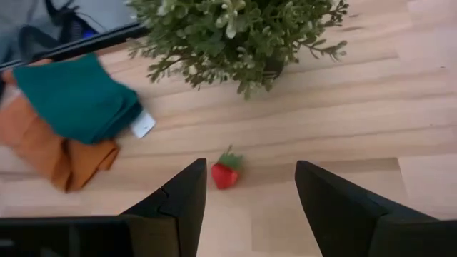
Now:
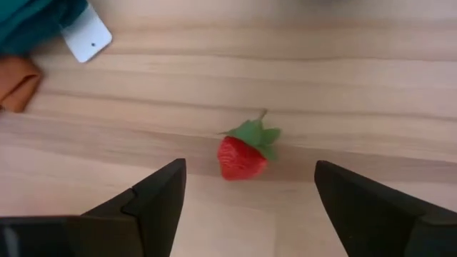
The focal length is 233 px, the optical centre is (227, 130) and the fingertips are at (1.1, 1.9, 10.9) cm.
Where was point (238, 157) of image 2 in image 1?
[220, 174]
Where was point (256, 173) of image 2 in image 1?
[233, 183]
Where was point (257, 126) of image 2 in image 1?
[230, 155]
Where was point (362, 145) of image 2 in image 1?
[293, 159]
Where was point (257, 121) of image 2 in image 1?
[229, 153]
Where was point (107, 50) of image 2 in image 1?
[153, 129]
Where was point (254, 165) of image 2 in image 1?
[230, 177]
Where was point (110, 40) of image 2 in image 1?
[154, 124]
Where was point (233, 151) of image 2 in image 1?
[218, 171]
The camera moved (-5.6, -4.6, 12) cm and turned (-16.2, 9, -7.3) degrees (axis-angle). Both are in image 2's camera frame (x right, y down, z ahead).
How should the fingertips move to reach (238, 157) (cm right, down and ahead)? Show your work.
Same point in image 1: (220, 174)
Lens distortion: small
With the camera's turn undone = (220, 174) rotated by (16.2, -9, 7.3) degrees = (182, 104)
Parallax in x = 182 - 238 = -56 px
Pixels from centre = 182 - 227 = -45 px
Depth = (focal length · move right - pixels from centre · move ahead) / parallax = (233 · (-5.6) - (-45) · 12) / (-56) = (-1304.8 - (-540)) / (-56) = -764.8 / (-56) = 13.7 cm
Right of the camera = (x - centre x) · depth / focal length = (238 - 227) · 13.7 / 233 = 0.6 cm
Down from the camera = (y - centre y) · depth / focal length = (157 - 130) · 13.7 / 233 = 1.6 cm
From the fingertips = (right, down, depth) - fingertips = (0.6, 1.6, 13.7) - (1.1, 1.9, 10.9) = (-0.5, -0.3, 2.8) cm
Between the fingers? no
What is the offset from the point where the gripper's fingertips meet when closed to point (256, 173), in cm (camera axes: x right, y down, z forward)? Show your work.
Same point in image 1: (233, 183)
Lens distortion: small
With the camera's turn undone = (233, 183) rotated by (16.2, -9, 7.3) degrees = (194, 114)
Parallax in x = 194 - 256 = -62 px
Pixels from centre = 194 - 227 = -33 px
Depth = (focal length · move right - pixels from centre · move ahead) / parallax = (233 · (-5.6) - (-33) · 12) / (-62) = (-1304.8 - (-396)) / (-62) = -908.8 / (-62) = 14.7 cm
Right of the camera = (x - centre x) · depth / focal length = (256 - 227) · 14.7 / 233 = 1.8 cm
Down from the camera = (y - centre y) · depth / focal length = (173 - 130) · 14.7 / 233 = 2.7 cm
From the fingertips = (right, down, depth) - fingertips = (1.8, 2.7, 14.7) - (1.1, 1.9, 10.9) = (0.7, 0.8, 3.8) cm
Between the fingers? no
